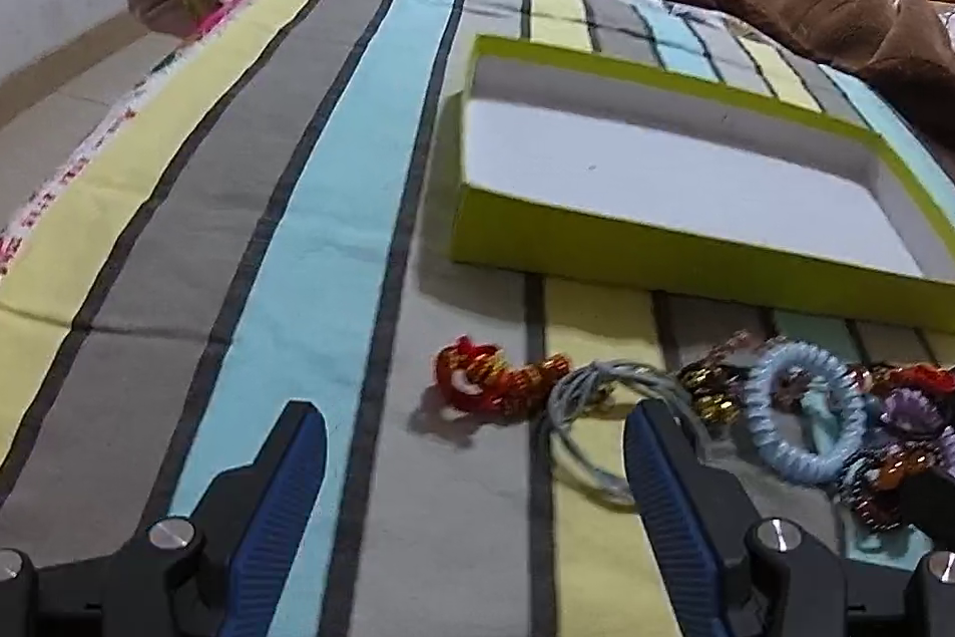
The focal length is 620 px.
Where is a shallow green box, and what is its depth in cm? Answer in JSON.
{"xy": [682, 256], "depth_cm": 22.7}
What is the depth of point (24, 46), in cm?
103.3
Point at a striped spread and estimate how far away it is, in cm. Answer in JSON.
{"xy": [322, 266], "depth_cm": 21.6}
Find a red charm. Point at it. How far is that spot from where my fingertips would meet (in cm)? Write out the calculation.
Where the fingertips would meet: pixel (470, 414), depth ≈ 13.1 cm
Red charm: pixel (477, 371), depth ≈ 17.7 cm
Forward = object depth - fingertip depth = 17.7 - 13.1 = 4.6 cm
Right of the fingertips ≈ 0.2 cm
Down from the fingertips ≈ -0.1 cm
Straight-line distance = sqrt(forward^2 + right^2 + down^2) = sqrt(4.6^2 + 0.2^2 + (-0.1)^2) = 4.6 cm
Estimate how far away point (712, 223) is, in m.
0.28
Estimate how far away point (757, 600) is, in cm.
6.7
